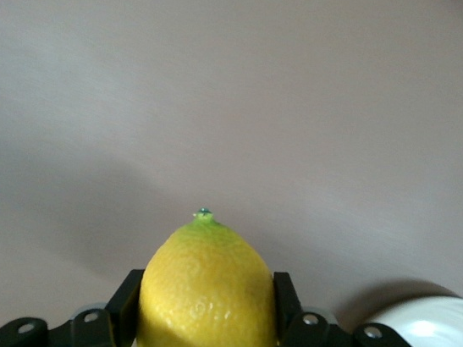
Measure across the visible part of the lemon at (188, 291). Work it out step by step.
Actual span ≈ 5.7 cm
Edges: (140, 291), (273, 291)
Span in the image = 273 − 140 = 133 px
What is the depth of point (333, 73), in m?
0.275
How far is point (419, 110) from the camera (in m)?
0.286
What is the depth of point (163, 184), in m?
0.259
